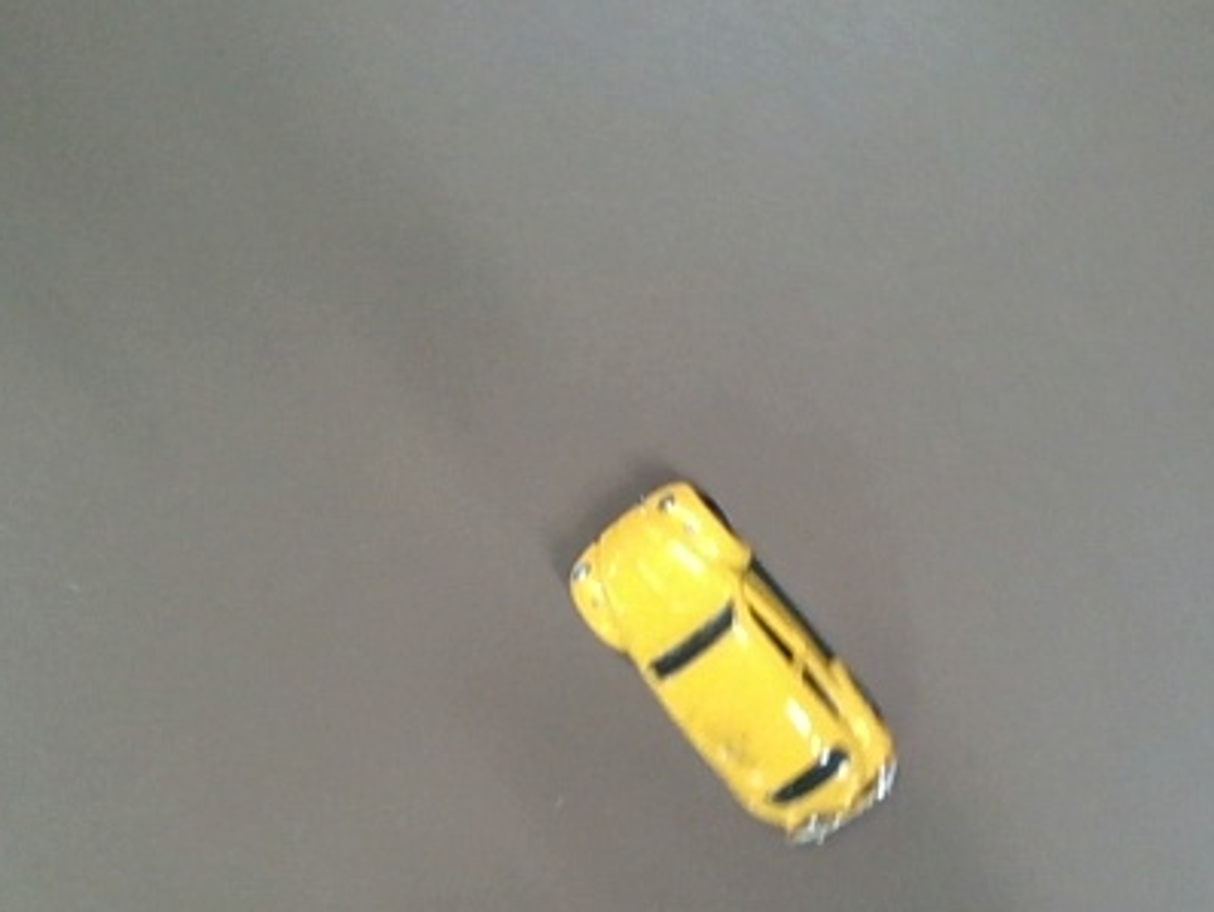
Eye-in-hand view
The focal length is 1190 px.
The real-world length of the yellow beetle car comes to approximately four inches.
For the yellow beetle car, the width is two inches.
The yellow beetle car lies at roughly twelve inches from the camera.
